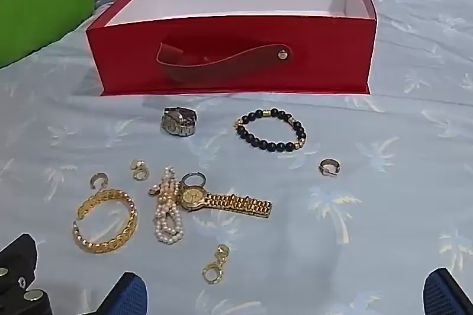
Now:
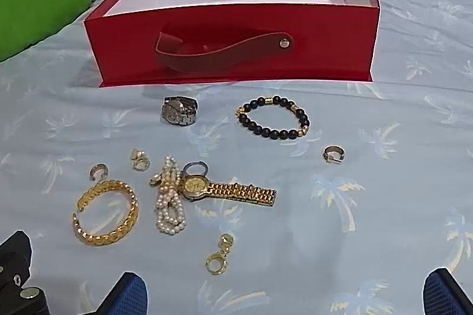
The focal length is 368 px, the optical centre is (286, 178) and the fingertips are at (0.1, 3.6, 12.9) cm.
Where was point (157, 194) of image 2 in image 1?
[156, 204]
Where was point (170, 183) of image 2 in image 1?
[168, 193]
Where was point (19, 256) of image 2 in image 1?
[24, 258]
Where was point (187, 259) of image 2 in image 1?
[184, 267]
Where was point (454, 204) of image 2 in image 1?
[450, 218]
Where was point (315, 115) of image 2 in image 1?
[312, 127]
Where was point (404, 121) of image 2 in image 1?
[402, 135]
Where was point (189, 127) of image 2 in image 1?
[189, 138]
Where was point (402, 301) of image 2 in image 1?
[395, 313]
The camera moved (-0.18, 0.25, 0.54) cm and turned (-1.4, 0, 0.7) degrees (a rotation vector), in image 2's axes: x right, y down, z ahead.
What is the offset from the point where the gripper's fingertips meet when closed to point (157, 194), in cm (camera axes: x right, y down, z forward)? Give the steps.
Same point in image 1: (156, 204)
Lens distortion: small
Without the rotation = (156, 204) rotated by (1.4, 0, -0.7) degrees = (156, 197)
Parallax in y = 197 - 194 = 3 px, too small to triangulate
Depth ≈ 28.3 cm
Right of the camera ≈ -10.3 cm
Down from the camera ≈ 1.3 cm
Offset = (right, down, depth) - fingertips = (-10.3, 1.3, 28.3) - (0.1, 3.6, 12.9) = (-10.4, -2.3, 15.4) cm
Between the fingers? no
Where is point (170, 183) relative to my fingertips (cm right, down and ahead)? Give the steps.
Same point in image 1: (168, 193)
Lens distortion: small
Without the rotation = (168, 193) rotated by (1.4, 0, -0.7) degrees = (168, 185)
Parallax in x = 168 - 170 = -2 px, too small to triangulate
Depth ≈ 27.8 cm
Right of the camera ≈ -9.1 cm
Down from the camera ≈ 0.4 cm
Offset = (right, down, depth) - fingertips = (-9.1, 0.4, 27.8) - (0.1, 3.6, 12.9) = (-9.2, -3.2, 14.9) cm
Between the fingers? no
